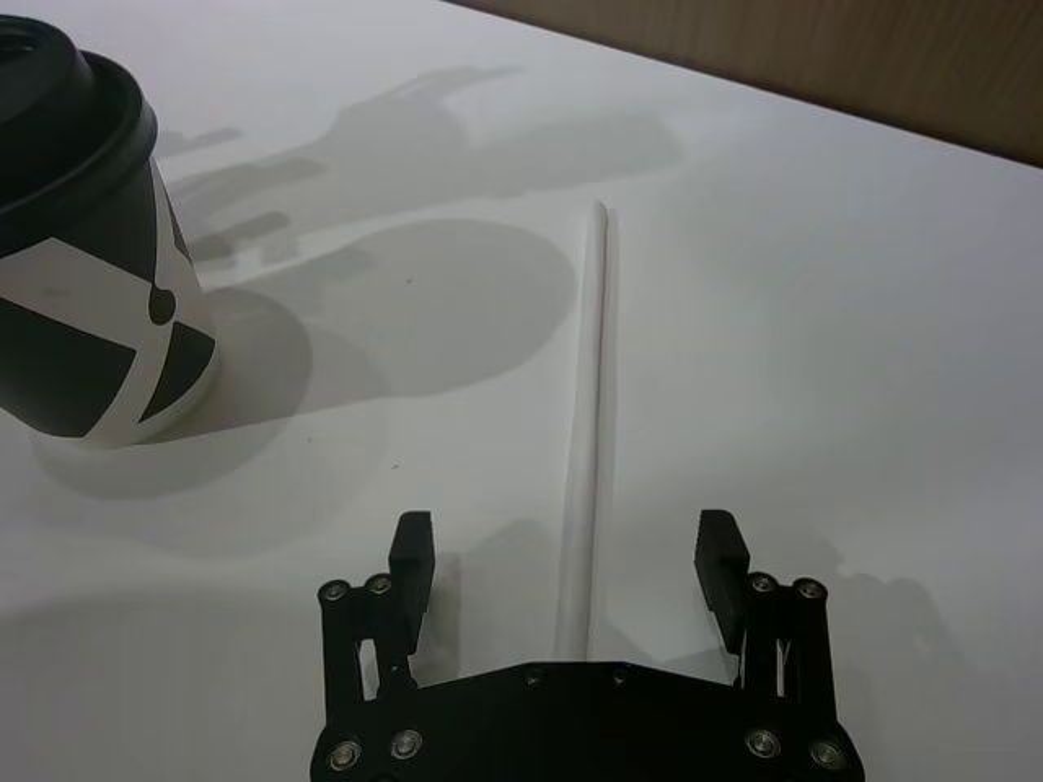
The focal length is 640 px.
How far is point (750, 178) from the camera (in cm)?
30.4
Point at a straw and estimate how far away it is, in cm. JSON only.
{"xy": [587, 409], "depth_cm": 22.3}
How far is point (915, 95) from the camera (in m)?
0.320
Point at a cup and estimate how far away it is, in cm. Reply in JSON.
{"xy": [82, 245], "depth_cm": 14.9}
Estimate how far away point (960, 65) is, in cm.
30.1
